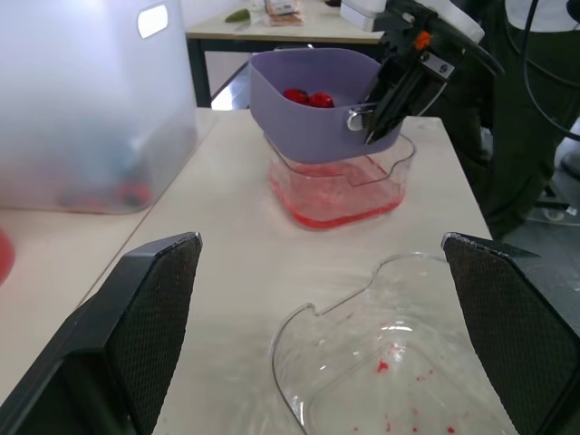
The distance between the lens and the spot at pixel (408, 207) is 42.8 centimeters.
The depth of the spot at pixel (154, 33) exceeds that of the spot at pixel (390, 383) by 13.0 centimeters.
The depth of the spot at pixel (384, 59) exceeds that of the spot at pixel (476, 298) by 24.5 centimeters.
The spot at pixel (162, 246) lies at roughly 7.9 centimeters from the camera.
